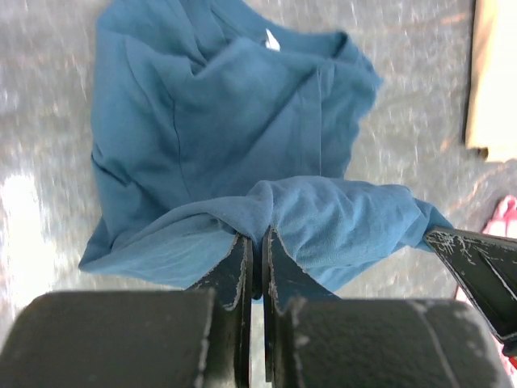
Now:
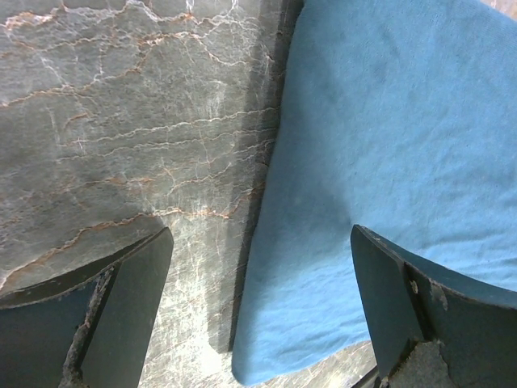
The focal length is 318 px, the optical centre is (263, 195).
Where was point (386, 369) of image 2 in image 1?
on the gripper
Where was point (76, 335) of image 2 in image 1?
on the gripper
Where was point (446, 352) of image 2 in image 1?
on the gripper
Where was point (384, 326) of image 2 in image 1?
on the gripper
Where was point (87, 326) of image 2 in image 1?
on the gripper
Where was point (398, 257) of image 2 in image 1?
on the gripper
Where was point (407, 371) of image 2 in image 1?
on the gripper
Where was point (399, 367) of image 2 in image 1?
on the gripper
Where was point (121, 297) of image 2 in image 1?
on the gripper
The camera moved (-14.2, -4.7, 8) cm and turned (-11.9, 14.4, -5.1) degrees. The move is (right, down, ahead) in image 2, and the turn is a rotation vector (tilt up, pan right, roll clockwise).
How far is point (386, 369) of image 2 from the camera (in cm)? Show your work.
Match in image 1: it moves with the camera, so can't triangulate
Estimated depth ≈ 10.7 cm
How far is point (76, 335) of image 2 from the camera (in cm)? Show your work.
Match in image 1: it moves with the camera, so can't triangulate
Estimated depth ≈ 7.6 cm
